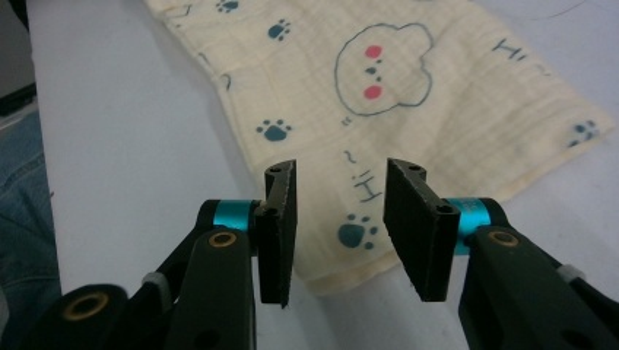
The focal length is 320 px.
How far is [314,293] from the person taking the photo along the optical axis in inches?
4.87

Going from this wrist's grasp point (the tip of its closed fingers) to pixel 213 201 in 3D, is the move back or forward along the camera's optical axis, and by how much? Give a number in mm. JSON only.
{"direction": "back", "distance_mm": 29}

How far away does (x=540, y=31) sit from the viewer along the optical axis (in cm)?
16.1

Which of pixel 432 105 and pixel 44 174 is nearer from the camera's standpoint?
pixel 432 105

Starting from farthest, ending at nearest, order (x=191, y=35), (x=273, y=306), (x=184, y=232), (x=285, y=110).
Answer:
(x=191, y=35), (x=285, y=110), (x=184, y=232), (x=273, y=306)

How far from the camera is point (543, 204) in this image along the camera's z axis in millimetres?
123

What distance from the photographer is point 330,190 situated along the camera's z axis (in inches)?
5.60

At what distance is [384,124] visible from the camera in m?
0.152

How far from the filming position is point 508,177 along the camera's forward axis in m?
0.130

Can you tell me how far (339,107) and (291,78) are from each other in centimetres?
3.6

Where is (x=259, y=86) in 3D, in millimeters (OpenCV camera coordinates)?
(-28, -50, 180)

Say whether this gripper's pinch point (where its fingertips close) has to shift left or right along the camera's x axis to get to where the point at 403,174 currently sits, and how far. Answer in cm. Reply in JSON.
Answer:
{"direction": "right", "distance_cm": 1.7}

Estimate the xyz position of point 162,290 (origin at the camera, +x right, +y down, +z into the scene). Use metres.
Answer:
(-0.029, 0.023, 0.063)

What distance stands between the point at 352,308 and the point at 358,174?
0.056m

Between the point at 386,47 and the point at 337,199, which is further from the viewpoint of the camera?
the point at 386,47

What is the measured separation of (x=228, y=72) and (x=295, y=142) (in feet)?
0.228

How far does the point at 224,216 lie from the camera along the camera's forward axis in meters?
0.080

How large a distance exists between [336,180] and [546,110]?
0.323 feet

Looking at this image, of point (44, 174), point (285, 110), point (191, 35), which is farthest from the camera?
point (44, 174)

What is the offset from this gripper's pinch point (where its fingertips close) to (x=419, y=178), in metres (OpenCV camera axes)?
(0.021, -0.005, -0.026)

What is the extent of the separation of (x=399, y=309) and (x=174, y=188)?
11.8 centimetres

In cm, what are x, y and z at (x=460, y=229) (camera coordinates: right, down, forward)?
(3.6, 1.3, 7.5)

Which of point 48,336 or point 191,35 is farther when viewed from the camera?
point 191,35

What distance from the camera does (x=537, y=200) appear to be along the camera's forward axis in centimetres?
12.4

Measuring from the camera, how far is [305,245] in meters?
0.133

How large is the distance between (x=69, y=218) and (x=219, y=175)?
0.276 feet

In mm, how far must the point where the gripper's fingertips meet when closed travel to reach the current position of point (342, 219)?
27
